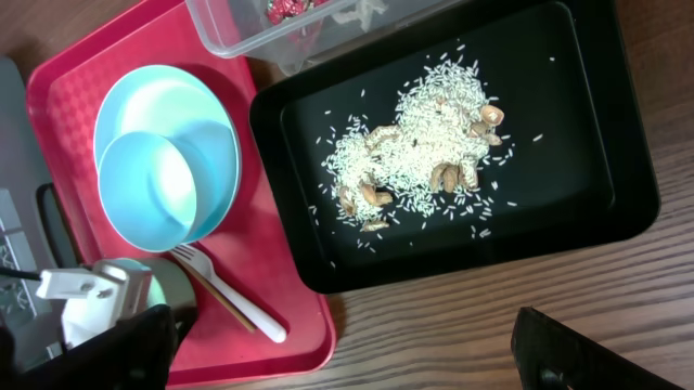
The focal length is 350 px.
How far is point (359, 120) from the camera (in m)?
0.312
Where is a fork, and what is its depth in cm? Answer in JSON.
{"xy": [187, 254], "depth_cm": 39.2}
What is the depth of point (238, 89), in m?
0.343
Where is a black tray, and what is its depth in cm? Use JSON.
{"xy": [577, 179], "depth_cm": 27.0}
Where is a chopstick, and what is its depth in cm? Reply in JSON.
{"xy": [201, 280], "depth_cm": 39.4}
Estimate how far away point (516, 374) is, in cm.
31.1
